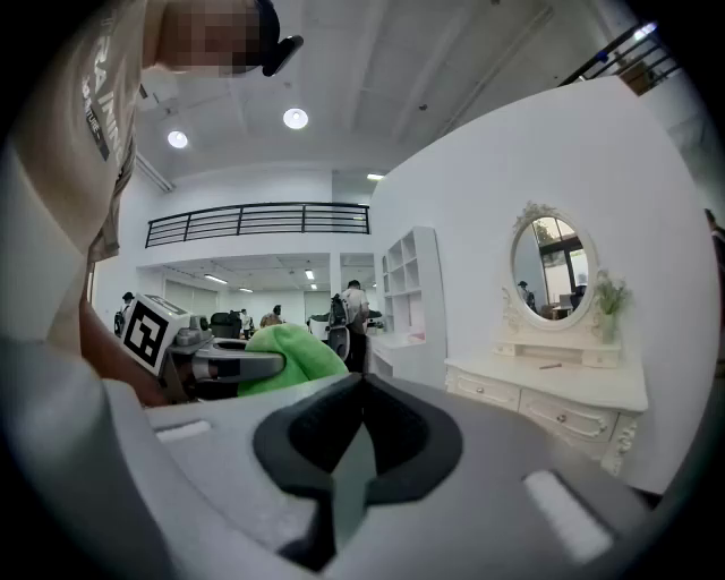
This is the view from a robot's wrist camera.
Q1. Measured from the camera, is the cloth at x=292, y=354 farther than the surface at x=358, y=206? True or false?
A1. False

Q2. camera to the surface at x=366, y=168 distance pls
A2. Estimated at 4.14 metres.

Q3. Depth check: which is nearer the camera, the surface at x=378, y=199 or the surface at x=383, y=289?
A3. The surface at x=383, y=289.

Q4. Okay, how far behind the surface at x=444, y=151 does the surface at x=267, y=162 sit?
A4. 2.04 metres behind.

